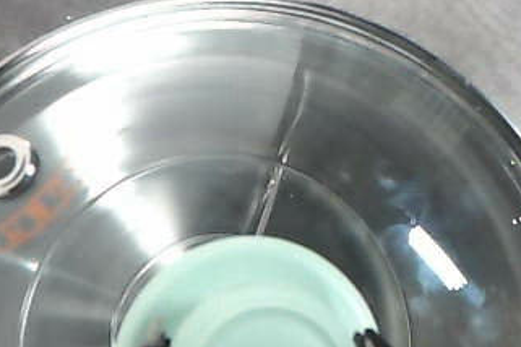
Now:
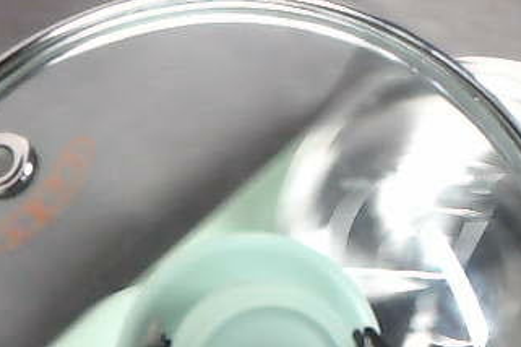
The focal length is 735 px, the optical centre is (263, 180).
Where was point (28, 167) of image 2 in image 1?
moved
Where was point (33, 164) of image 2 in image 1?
moved
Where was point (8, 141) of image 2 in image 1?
moved
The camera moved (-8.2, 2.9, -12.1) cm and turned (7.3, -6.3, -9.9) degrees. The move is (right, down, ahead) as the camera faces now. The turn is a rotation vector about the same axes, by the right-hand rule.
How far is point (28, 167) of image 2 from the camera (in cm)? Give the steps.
Match in image 1: it moved, so can't triangulate
Depth ≈ 16.2 cm
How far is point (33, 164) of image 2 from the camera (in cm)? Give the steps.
Match in image 1: it moved, so can't triangulate
Depth ≈ 16.3 cm
